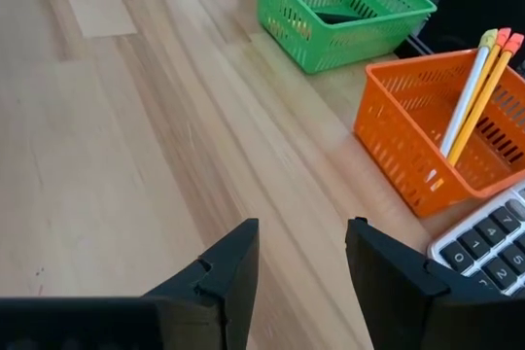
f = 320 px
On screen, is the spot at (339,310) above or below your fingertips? below
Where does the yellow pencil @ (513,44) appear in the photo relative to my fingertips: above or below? above
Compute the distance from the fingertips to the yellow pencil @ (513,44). 28.0 cm
